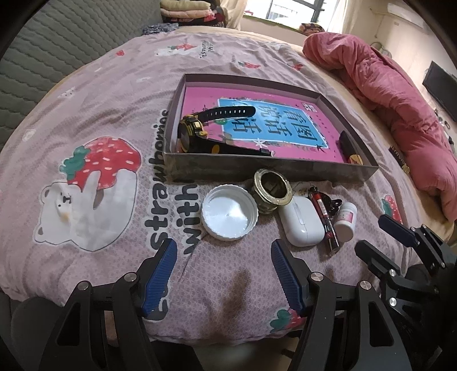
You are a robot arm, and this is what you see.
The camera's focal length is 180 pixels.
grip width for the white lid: 2.1 inches
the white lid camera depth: 6.3 inches
